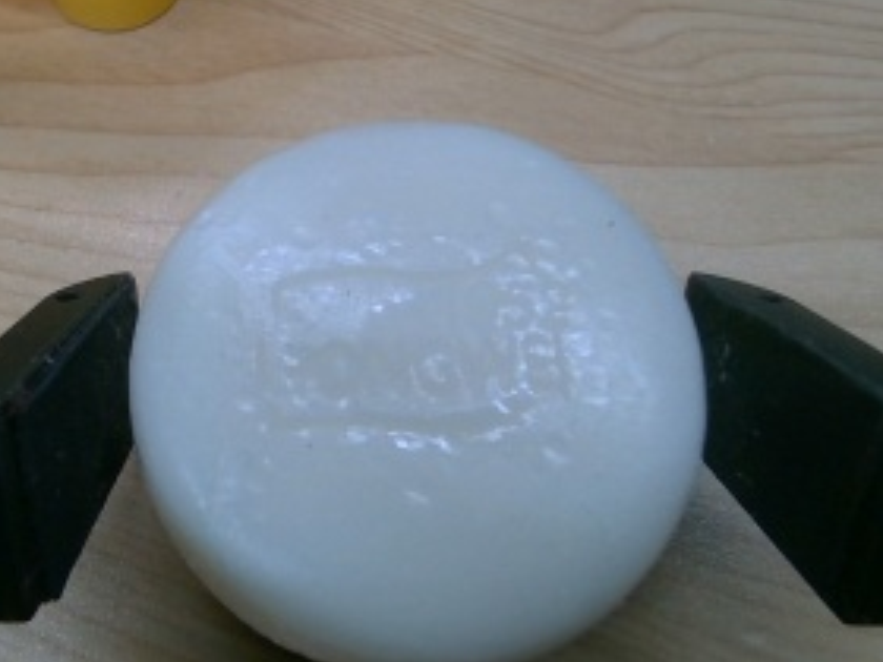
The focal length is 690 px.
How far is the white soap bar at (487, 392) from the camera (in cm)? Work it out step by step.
True size ≈ 5.5 cm
Endpoints: (130, 392), (701, 392)
Size in pixels = 701 - 130 = 571 px
Distance from the camera = focal length * true size / size in pixels = 690 * 5.5 / 571 = 6.6 cm
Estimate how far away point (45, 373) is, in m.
0.07
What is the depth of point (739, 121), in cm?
13.0
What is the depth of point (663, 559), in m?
0.10
